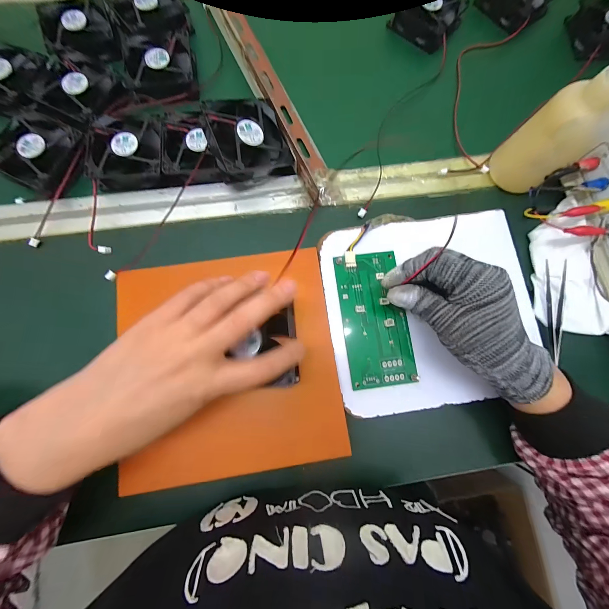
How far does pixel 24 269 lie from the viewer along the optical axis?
406 millimetres

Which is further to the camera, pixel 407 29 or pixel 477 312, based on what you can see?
pixel 407 29

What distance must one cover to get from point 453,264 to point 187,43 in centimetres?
41.0

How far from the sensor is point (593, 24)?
1.191ft

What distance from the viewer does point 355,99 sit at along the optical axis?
49.9cm

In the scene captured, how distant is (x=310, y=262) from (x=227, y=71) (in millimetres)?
295

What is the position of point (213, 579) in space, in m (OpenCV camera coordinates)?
(-0.056, 0.170, 0.168)

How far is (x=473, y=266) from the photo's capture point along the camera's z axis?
0.20m

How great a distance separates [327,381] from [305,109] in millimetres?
511

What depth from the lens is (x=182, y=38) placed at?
334 mm

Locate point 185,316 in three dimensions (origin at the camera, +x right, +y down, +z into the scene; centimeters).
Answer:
(-7.9, 0.8, 18.1)

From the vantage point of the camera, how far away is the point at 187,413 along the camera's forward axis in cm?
17.8

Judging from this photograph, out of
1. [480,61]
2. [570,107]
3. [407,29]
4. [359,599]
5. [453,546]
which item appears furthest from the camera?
[480,61]

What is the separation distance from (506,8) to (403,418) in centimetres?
57.6

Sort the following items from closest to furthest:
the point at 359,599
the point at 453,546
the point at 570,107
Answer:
1. the point at 359,599
2. the point at 453,546
3. the point at 570,107

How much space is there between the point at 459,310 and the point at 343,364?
0.370 ft

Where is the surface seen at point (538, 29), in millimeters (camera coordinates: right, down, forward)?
(344, -402, 398)

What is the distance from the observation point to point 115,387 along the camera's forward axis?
0.544 ft

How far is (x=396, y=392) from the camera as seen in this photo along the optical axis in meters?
0.26

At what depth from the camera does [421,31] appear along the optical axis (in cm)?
36.7

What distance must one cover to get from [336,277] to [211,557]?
0.24 metres

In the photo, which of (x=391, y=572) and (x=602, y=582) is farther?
(x=602, y=582)

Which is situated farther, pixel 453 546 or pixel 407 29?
pixel 407 29
